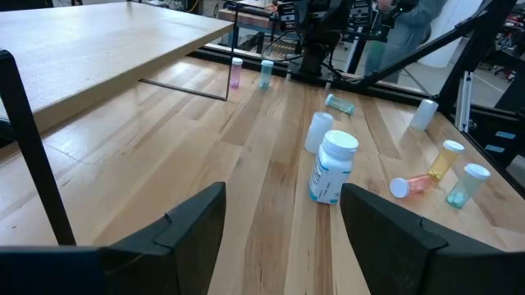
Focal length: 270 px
Query: What's the distance from my viewpoint to the white cap at (477, 170)? I need it in cm.
Result: 34.2 cm
Query: The white cap at (477, 170): left or right of the hand?
Result: right
Query: How far is the white jar at (338, 148) displaced sideways from the gripper fingers? I need it in cm.
Result: 7.1 cm to the right
Query: Say the depth of the white jar at (338, 148). I need it in cm.
Result: 29.3 cm
